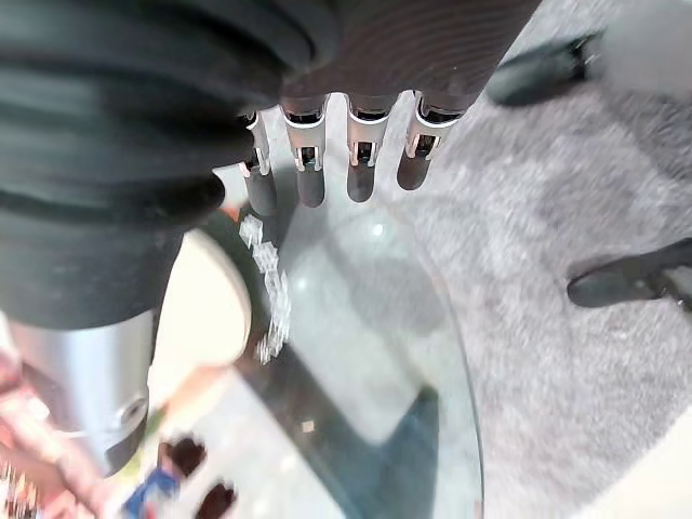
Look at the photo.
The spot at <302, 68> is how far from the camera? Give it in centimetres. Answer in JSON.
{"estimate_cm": 6.1}
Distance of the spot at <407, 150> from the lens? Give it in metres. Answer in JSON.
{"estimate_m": 0.140}
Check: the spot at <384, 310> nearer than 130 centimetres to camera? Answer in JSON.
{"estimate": true}
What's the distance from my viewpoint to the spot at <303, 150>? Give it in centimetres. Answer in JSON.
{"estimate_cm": 14.2}
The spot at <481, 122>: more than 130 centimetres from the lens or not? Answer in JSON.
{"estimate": false}
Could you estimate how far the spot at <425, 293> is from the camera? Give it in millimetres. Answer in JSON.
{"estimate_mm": 715}
